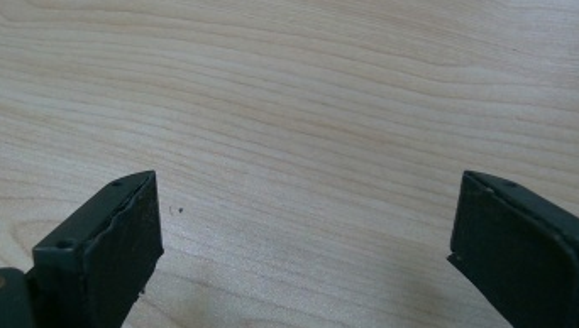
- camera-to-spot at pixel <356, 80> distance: 16 centimetres
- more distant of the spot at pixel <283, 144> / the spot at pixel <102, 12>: The spot at pixel <102, 12>
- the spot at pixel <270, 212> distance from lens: 13 centimetres
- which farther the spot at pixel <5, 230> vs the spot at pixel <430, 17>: The spot at pixel <430, 17>
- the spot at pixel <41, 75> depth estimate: 16 centimetres
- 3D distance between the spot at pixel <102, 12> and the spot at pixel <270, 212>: 14 centimetres
